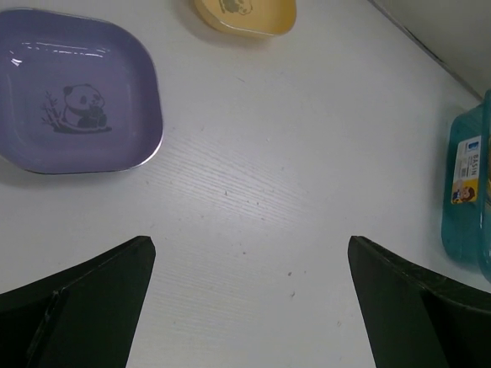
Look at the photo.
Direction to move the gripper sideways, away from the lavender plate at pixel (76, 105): right.
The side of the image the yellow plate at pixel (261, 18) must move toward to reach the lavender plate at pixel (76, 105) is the left.
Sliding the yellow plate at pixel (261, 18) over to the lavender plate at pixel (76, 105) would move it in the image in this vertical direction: down.
